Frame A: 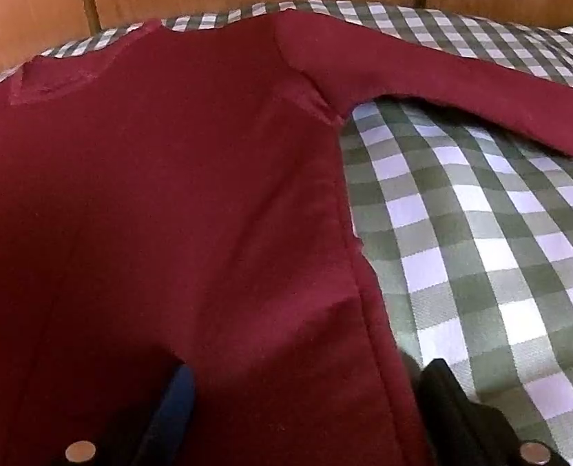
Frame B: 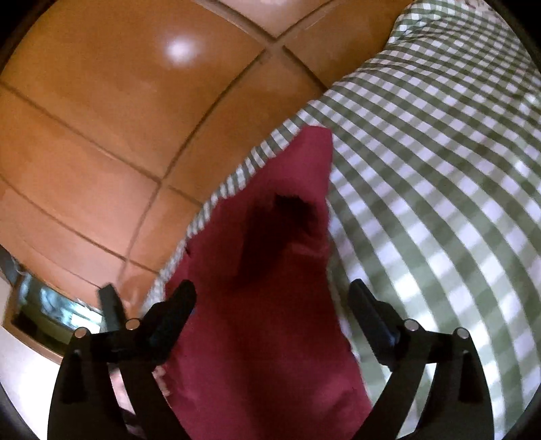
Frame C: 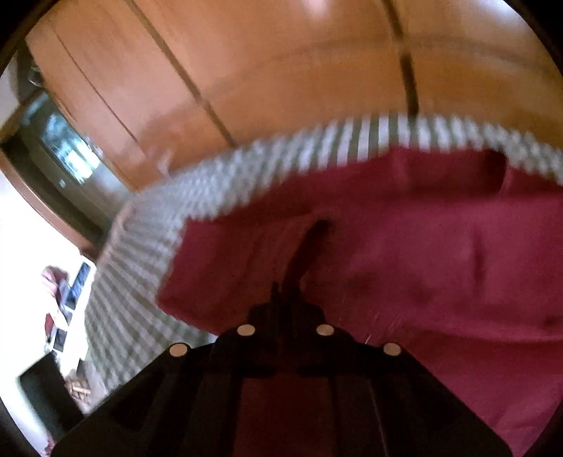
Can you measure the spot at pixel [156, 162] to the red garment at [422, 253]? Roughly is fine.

756 mm

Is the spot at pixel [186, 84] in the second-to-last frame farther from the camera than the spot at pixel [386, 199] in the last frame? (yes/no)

yes

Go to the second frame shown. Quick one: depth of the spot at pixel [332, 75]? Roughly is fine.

300 mm

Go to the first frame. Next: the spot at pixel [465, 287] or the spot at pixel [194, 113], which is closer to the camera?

the spot at pixel [465, 287]

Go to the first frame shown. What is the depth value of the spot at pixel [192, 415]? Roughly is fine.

107 mm

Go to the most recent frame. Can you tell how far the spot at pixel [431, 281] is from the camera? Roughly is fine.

119 mm

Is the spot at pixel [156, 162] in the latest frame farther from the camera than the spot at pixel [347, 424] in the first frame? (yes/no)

yes

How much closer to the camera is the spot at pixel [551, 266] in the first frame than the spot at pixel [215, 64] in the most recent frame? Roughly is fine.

142 mm

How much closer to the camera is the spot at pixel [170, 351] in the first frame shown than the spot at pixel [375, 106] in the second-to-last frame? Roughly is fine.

61 mm

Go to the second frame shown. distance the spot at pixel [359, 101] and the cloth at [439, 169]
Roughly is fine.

138 mm

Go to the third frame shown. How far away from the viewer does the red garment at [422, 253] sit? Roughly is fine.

132 mm

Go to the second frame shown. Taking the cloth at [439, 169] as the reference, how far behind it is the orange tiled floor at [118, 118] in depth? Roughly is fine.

173 mm

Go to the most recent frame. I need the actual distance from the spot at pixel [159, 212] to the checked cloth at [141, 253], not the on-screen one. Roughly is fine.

108 mm

